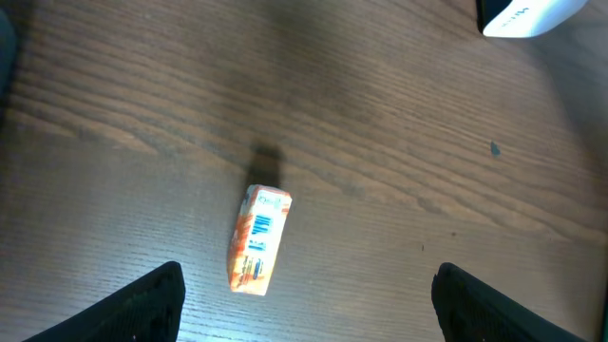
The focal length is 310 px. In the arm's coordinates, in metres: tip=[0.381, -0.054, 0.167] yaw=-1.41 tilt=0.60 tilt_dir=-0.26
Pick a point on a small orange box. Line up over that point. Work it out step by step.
Small orange box: pixel (267, 202)
Going straight down, the gripper lands at: (256, 233)
Offset right in the image: about 0.007 m
Offset up in the image: about 0.021 m
Image right, in the arm's axes = (cos(yaw), sin(yaw)) = (cos(-1.41), sin(-1.41)) = (0.160, -0.987)
Image up, in the arm's axes = (-sin(yaw), cos(yaw)) = (0.987, 0.160)
Move = offset right * image right + offset up * image up = 0.007 * (0.160, -0.987) + 0.021 * (0.987, 0.160) = (0.022, -0.004) m
Target = tip + move = (0.381, -0.054) + (0.022, -0.004) = (0.403, -0.058) m
Distance to move = sqrt(0.022^2 + (-0.004)^2) = 0.022 m
Lined up before the move (within 0.02 m)? 0.022 >= 0.02, so no
